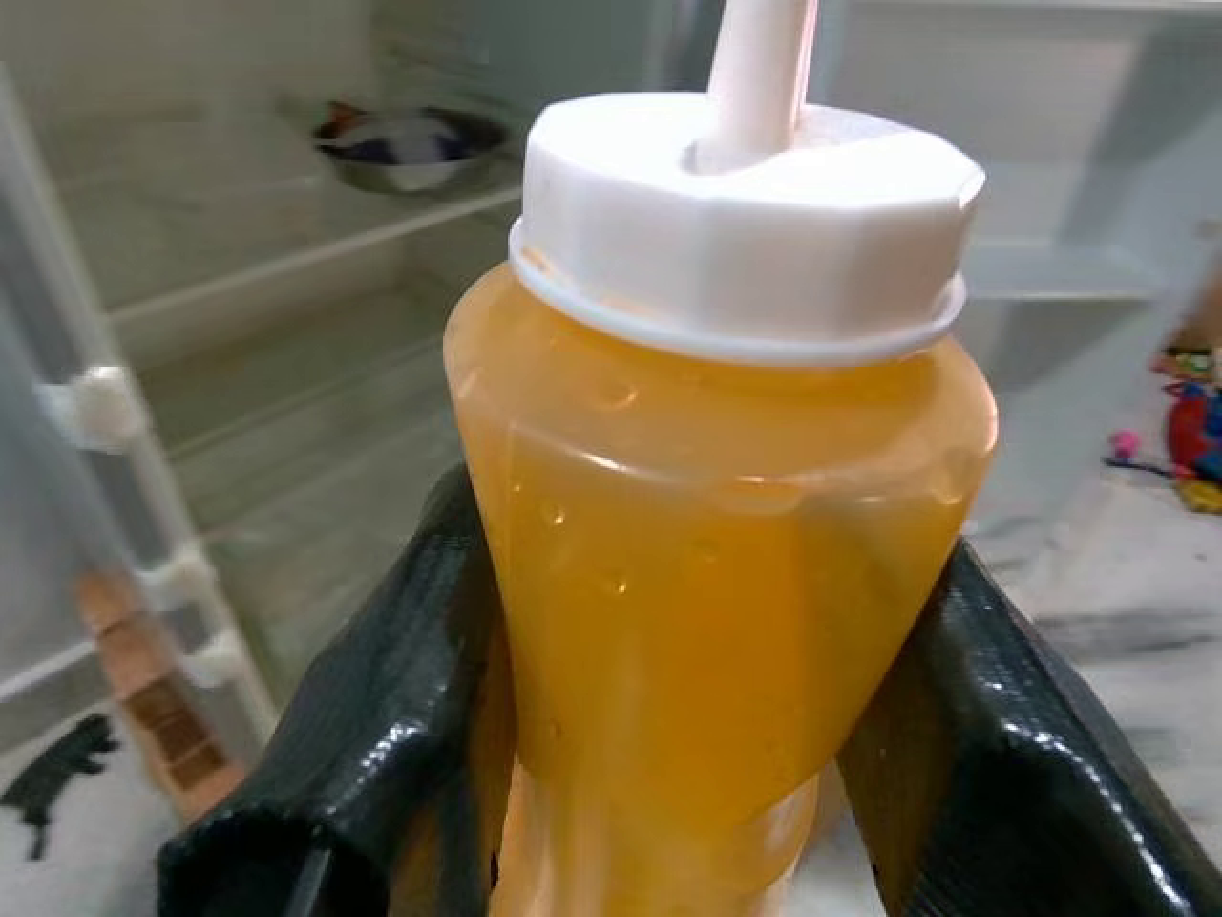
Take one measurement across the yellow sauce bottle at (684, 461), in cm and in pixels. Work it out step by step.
True size ≈ 4.3 cm
Endpoints: (471, 474), (993, 444)
Size in pixels = √((993 − 471)² + (474 − 444)²) = 523 px
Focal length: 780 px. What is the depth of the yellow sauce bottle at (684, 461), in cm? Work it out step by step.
Distance = focal length × true size ÷ size in pixels = 780 × 4.3 ÷ 523 = 6.4 cm
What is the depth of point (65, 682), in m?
0.934
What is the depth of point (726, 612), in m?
0.059
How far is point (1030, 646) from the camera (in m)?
0.061
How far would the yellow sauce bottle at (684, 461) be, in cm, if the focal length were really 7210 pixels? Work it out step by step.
Distance = focal length × true size ÷ size in pixels = 7210 × 4.3 ÷ 523 = 59.3 cm
